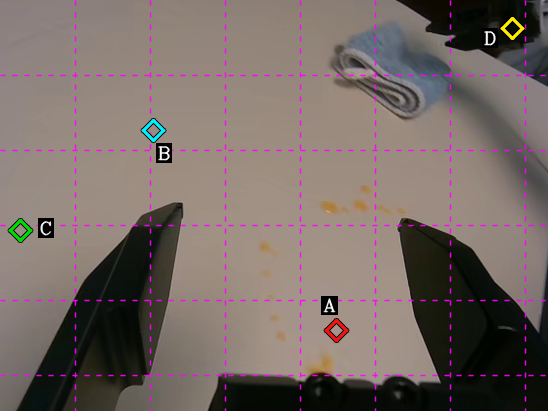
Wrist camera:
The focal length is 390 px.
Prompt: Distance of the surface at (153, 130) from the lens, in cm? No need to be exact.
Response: 35 cm

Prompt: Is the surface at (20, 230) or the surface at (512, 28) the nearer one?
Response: the surface at (20, 230)

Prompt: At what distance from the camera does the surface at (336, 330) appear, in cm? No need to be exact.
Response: 29 cm

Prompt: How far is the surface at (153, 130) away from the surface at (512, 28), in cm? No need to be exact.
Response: 40 cm

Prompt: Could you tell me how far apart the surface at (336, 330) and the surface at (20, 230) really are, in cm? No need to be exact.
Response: 24 cm

